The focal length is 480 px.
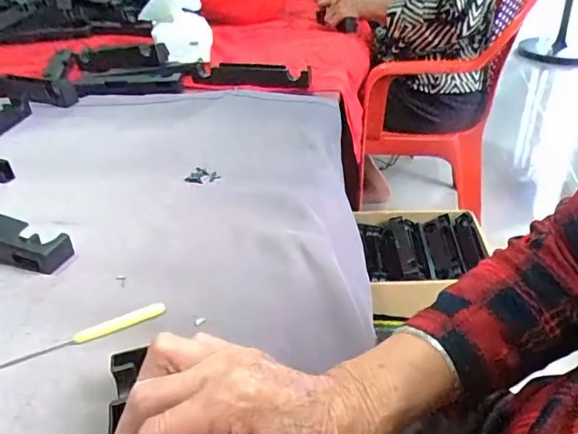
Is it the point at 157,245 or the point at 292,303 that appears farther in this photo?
the point at 157,245

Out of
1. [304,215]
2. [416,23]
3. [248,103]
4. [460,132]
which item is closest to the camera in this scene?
[304,215]

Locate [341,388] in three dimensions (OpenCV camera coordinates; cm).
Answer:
(2.9, 9.5, 26.7)

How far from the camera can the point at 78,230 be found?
486 millimetres

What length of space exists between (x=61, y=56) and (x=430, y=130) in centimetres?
76.5

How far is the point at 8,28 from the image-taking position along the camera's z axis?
3.767 feet

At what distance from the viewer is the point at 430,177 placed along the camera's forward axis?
1.601m

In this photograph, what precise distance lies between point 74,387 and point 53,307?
8.9 centimetres

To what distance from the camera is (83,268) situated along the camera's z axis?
43.4 centimetres

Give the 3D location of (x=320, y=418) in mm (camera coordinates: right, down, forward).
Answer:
(16, 100, 241)

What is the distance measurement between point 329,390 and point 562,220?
196 mm

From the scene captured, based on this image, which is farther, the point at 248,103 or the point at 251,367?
the point at 248,103

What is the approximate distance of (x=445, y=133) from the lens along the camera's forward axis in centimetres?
109.3

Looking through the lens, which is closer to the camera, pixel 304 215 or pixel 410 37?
pixel 304 215

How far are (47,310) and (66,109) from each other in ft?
1.462

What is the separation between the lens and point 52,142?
64.7 centimetres

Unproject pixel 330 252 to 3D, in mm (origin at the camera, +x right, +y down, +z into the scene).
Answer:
(39, 33, 448)

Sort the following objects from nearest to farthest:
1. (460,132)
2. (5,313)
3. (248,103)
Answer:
(5,313) → (248,103) → (460,132)

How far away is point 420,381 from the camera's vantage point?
273mm

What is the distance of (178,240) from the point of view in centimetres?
44.1

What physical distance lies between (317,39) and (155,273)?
2.267 ft

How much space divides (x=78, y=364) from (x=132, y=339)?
0.038m

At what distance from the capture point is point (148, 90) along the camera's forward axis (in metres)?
0.761
